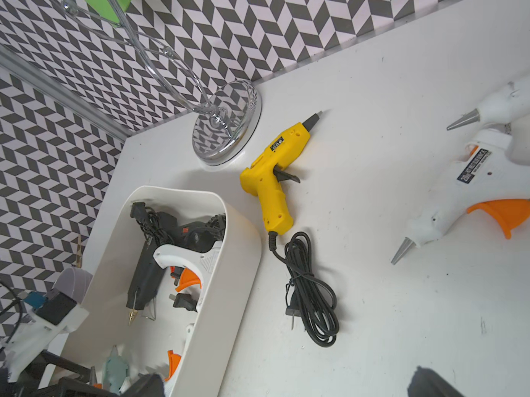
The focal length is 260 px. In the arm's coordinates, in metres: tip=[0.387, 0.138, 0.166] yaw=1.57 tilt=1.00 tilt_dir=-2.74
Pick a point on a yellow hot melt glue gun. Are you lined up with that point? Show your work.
Yellow hot melt glue gun: at (270, 185)
Spot straight below the gripper: (365, 366)
Error right in the picture ≈ -0.076 m
Error up in the picture ≈ 0.182 m
Picture right, in the arm's axes = (cos(yaw), sin(yaw)) = (cos(1.57), sin(1.57)) = (0.001, 1.000)
Picture up, in the arm's axes = (-sin(yaw), cos(yaw)) = (-1.000, 0.001)
Move = error right × picture right + error up × picture up = -0.076 × (0.001, 1.000) + 0.182 × (-1.000, 0.001) = (-0.182, -0.076) m
New position = tip + move = (0.387, 0.138) + (-0.182, -0.076) = (0.205, 0.062) m
Length of the move = √((-0.182)² + (-0.076)²) = 0.197 m
Lined up (within 0.02 m)? 0.197 ≥ 0.02, so no
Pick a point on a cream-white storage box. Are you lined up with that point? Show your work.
Cream-white storage box: at (232, 250)
Spot straight below the gripper: (365, 366)
Error right in the picture ≈ -0.105 m
Error up in the picture ≈ 0.099 m
Picture right, in the arm's axes = (cos(yaw), sin(yaw)) = (cos(1.57), sin(1.57)) = (0.001, 1.000)
Picture up, in the arm's axes = (-sin(yaw), cos(yaw)) = (-1.000, 0.001)
Move = error right × picture right + error up × picture up = -0.105 × (0.001, 1.000) + 0.099 × (-1.000, 0.001) = (-0.099, -0.105) m
New position = tip + move = (0.387, 0.138) + (-0.099, -0.105) = (0.288, 0.033) m
Length of the move = √((-0.099)² + (-0.105)²) = 0.144 m
Lined up (within 0.02 m)? 0.144 ≥ 0.02, so no
